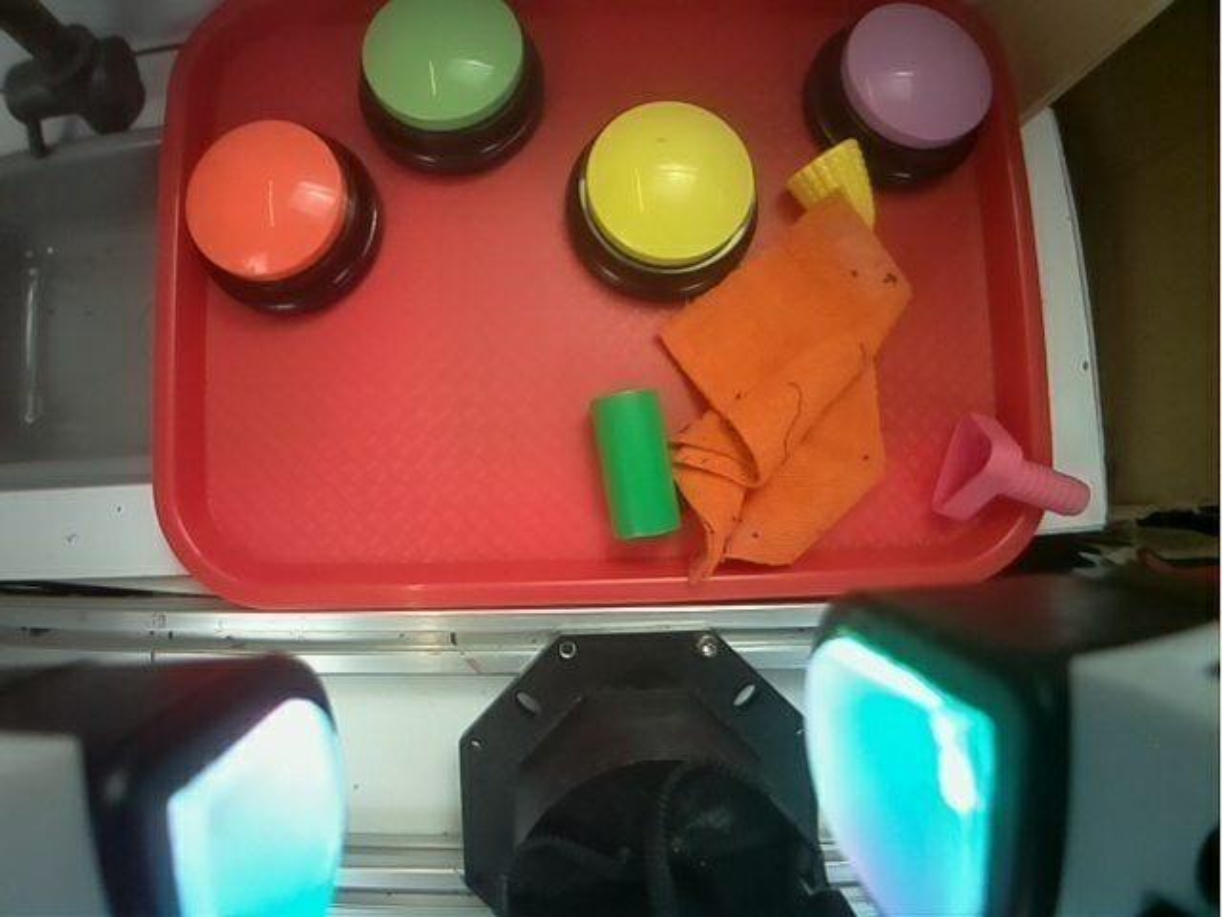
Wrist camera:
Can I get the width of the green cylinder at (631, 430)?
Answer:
28 millimeters.
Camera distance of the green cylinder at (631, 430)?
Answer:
252 millimeters.
